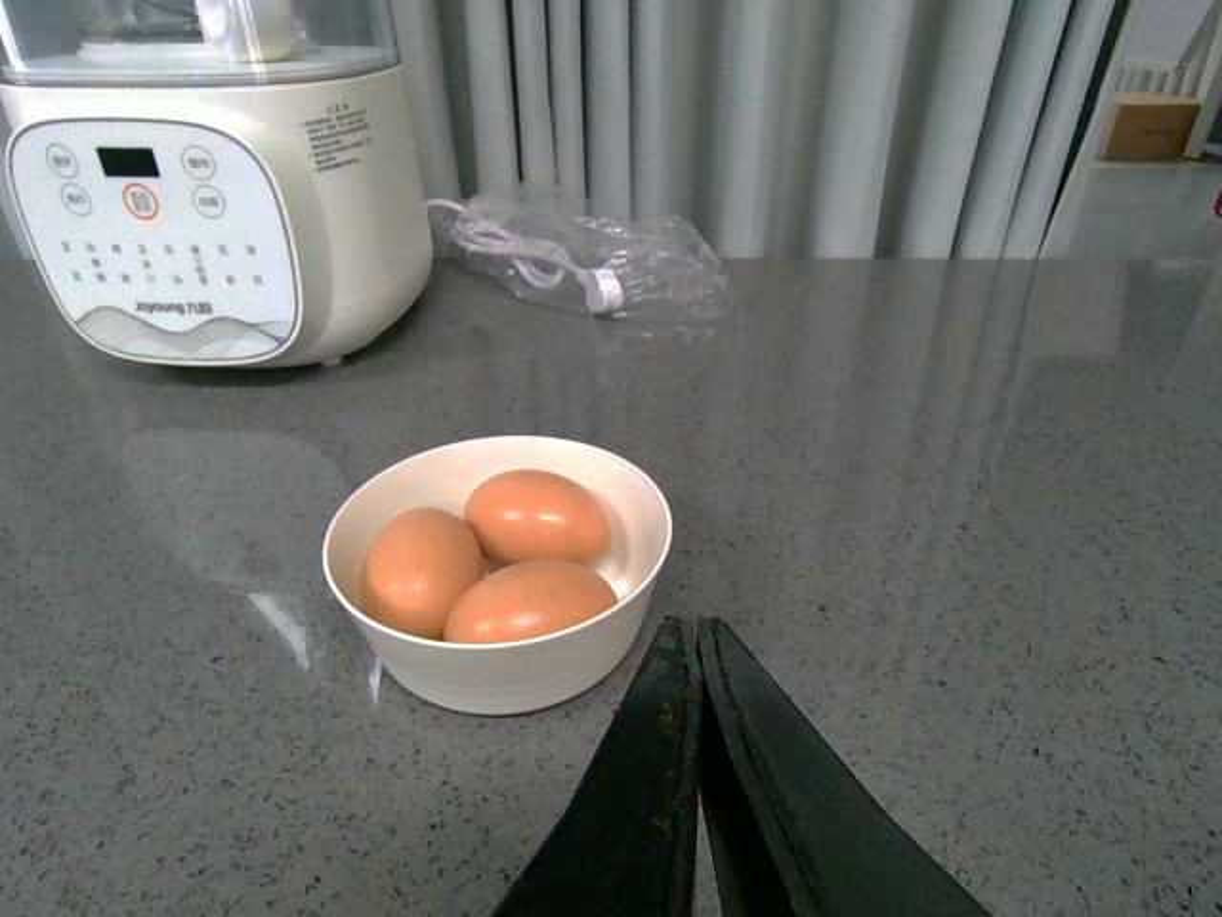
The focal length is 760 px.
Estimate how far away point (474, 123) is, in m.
0.625
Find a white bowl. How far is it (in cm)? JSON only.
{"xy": [537, 673], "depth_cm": 22.7}
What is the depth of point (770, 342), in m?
0.514
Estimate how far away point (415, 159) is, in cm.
50.6
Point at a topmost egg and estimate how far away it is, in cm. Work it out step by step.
Location: (527, 514)
Edge pixels: (464, 516), (606, 516)
Apparent size = 606 - 464 = 142 px
Actual size ≈ 5.3 cm
Depth = focal length · actual size / apparent size = 760 · 5.3 / 142 = 28.4 cm
